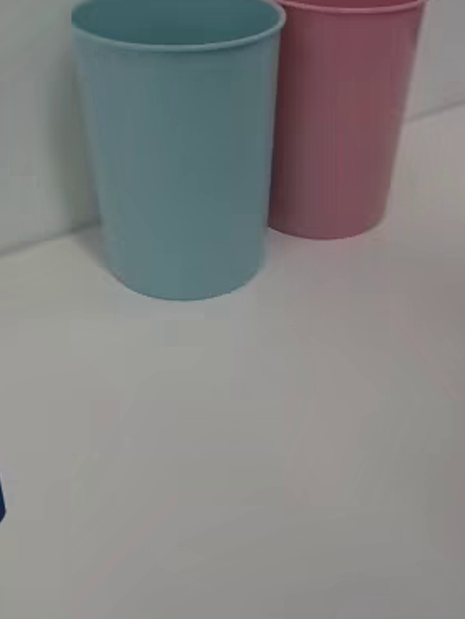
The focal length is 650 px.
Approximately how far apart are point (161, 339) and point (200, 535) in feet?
0.583

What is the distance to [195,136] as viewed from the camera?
0.461 m

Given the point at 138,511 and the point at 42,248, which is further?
the point at 42,248

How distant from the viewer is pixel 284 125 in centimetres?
56.3

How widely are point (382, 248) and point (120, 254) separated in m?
0.242

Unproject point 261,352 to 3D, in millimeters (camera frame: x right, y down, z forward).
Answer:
(22, 33, 501)

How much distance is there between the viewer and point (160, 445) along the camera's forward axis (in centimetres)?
43.2

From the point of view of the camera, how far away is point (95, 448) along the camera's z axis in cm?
43.3

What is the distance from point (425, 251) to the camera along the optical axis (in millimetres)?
600

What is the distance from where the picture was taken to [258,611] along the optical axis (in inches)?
13.58

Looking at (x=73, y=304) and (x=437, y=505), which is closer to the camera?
(x=437, y=505)

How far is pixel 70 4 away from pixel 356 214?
12.08 inches

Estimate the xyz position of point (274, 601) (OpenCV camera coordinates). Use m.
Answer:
(0.023, 0.155, 0.348)

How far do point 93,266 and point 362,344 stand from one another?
257mm

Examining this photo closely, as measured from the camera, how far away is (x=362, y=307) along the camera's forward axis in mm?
538

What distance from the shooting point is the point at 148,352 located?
50.6 centimetres

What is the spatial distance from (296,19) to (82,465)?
1.203 feet

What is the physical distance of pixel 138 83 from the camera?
0.435 meters

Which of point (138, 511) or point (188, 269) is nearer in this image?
point (138, 511)

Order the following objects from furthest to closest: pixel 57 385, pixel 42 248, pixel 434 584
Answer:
1. pixel 42 248
2. pixel 57 385
3. pixel 434 584

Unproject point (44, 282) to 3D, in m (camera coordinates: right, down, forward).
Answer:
(-0.167, -0.024, 0.583)

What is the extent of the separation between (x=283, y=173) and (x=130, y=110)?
7.29 inches

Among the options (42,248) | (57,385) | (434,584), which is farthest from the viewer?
(42,248)
